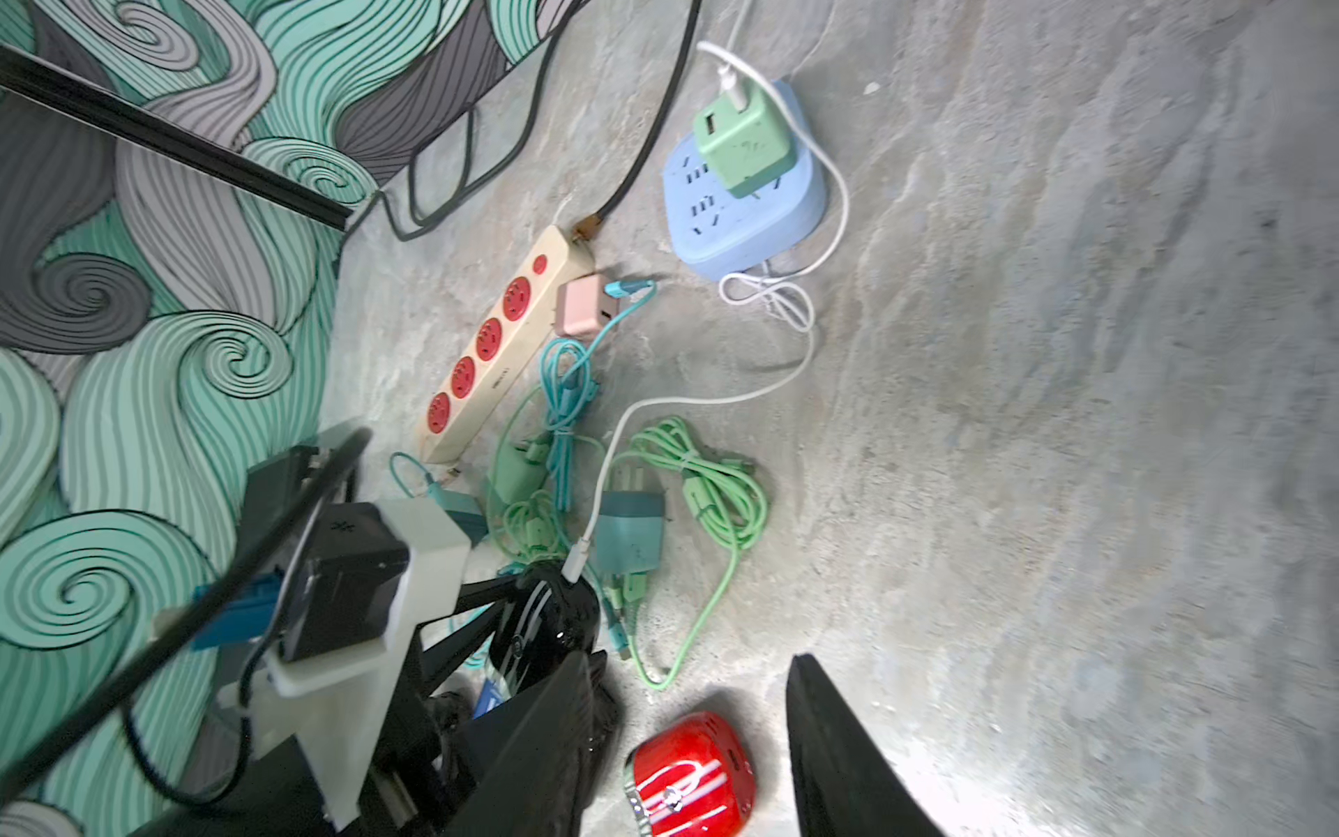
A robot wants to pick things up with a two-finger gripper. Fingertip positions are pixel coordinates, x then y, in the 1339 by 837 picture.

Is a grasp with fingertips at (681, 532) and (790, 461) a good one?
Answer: Yes

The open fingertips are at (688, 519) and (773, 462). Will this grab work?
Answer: Yes

